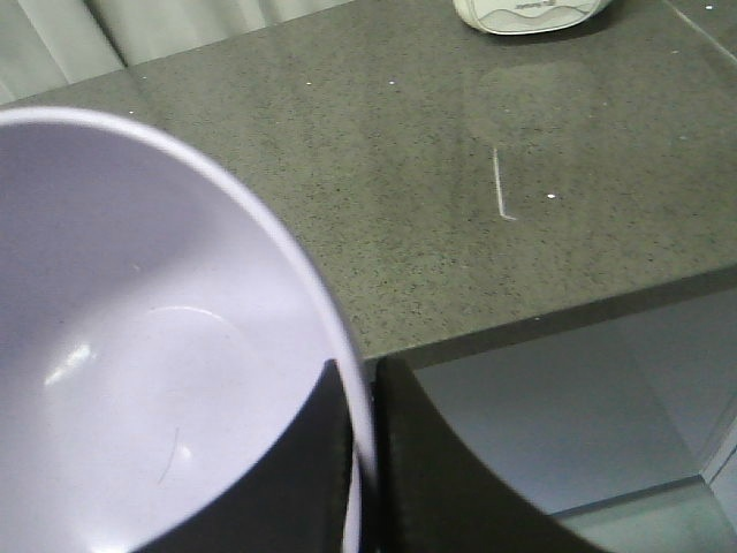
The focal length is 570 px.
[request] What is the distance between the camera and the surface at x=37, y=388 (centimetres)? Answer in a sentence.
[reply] The surface at x=37, y=388 is at a depth of 16.2 cm.
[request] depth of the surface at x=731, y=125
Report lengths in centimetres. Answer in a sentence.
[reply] The distance from the camera to the surface at x=731, y=125 is 56.6 cm.
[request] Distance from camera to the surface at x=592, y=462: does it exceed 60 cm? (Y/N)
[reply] Y
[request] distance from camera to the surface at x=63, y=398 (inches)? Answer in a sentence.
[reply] The surface at x=63, y=398 appears at a camera distance of 6.4 in.
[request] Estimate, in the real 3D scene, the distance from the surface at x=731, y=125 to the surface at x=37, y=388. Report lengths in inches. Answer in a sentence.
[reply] From the surface at x=731, y=125 to the surface at x=37, y=388 it is 24.8 in.
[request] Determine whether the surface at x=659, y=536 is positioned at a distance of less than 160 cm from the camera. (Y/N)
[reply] Y
